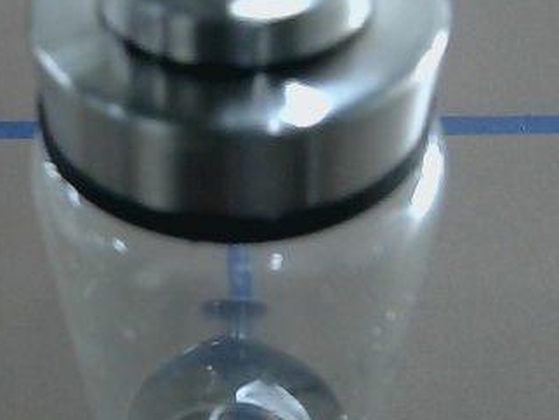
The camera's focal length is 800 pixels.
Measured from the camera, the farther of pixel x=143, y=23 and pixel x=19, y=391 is pixel x=19, y=391.
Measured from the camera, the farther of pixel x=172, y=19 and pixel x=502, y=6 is pixel x=502, y=6.
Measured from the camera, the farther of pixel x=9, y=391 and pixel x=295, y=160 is pixel x=9, y=391.
